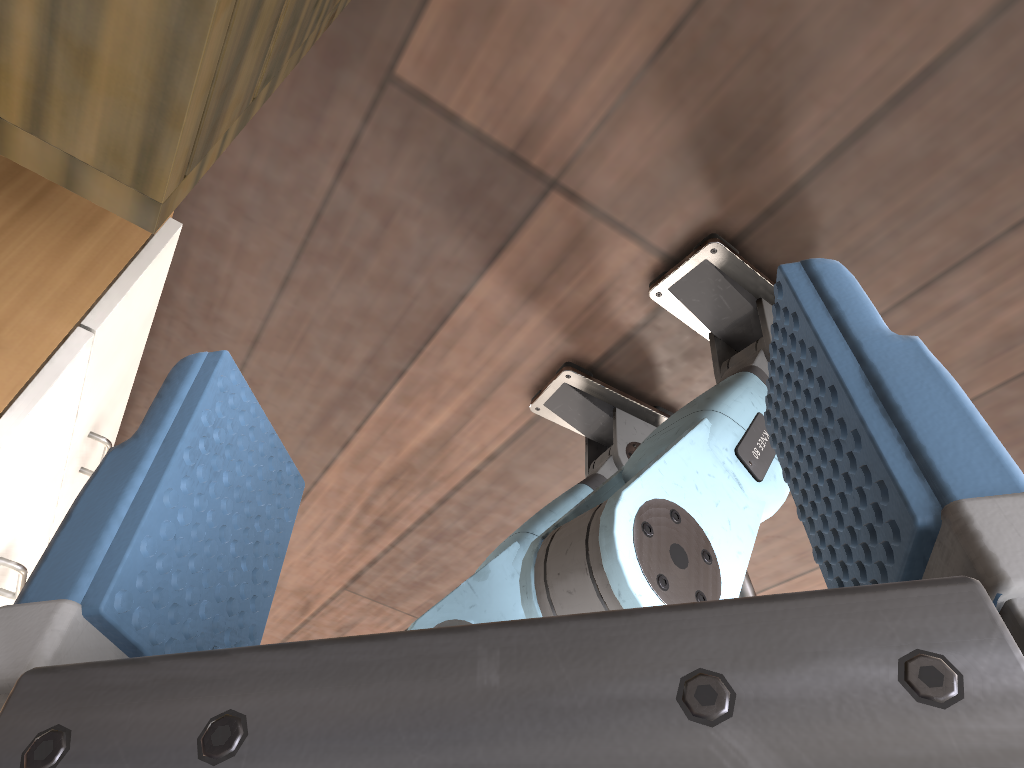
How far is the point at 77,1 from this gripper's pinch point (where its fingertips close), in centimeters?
35.2

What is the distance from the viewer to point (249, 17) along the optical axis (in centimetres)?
39.2

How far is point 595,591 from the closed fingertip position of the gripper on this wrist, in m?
0.409

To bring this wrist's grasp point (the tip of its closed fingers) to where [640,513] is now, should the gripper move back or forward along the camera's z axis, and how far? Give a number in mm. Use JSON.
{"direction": "forward", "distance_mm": 394}

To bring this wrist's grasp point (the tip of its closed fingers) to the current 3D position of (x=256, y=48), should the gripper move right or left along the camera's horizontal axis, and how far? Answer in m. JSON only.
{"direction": "left", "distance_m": 0.162}

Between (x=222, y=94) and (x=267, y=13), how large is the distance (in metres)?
0.057

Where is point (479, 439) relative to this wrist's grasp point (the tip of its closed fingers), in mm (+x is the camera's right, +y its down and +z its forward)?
(-60, 102, 1158)

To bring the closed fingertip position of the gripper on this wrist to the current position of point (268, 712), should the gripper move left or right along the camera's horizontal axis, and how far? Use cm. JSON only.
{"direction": "left", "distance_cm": 2.2}

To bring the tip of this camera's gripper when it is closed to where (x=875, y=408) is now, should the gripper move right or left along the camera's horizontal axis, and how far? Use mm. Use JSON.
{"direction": "right", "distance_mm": 46}

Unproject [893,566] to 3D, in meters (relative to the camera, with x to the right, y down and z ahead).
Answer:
(0.045, 0.022, 0.082)

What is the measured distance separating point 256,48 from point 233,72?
0.116 ft

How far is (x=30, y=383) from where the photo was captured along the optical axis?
2.318ft

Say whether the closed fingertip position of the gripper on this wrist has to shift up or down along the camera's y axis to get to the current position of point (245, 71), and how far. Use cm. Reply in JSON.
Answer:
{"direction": "up", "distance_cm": 20.1}

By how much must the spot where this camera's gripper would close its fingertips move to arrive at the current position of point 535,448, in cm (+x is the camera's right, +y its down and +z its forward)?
(4.4, 11.8, 115.3)

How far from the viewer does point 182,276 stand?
1095mm

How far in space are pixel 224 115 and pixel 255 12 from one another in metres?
0.078

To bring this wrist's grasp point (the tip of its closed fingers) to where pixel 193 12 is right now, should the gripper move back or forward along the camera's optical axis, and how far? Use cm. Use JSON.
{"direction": "forward", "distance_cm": 20.6}

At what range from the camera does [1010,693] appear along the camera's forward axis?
0.178 ft

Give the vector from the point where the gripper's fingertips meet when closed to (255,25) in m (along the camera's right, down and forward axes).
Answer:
(-0.151, -0.213, 0.282)

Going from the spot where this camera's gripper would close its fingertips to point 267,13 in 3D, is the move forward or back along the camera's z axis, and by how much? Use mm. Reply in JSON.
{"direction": "forward", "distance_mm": 294}
